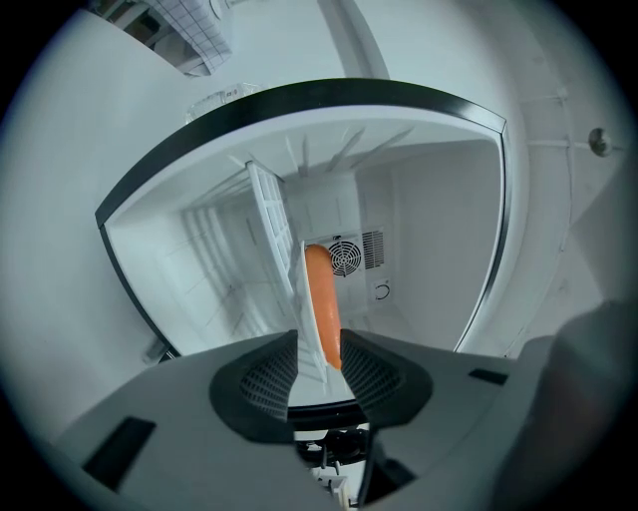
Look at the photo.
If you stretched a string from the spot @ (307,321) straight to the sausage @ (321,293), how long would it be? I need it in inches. 1.7 inches
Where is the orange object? The orange object is next to a thin white panel, between the gripper's jaws.
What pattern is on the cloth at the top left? A grid of dark lines on white
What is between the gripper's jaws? A long orange object
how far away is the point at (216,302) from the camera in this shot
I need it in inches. 9.3 inches
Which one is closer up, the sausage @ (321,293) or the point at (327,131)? the point at (327,131)
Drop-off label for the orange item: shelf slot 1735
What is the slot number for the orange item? The orange item goes in shelf slot 1735.
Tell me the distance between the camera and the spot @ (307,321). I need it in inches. 5.9 inches
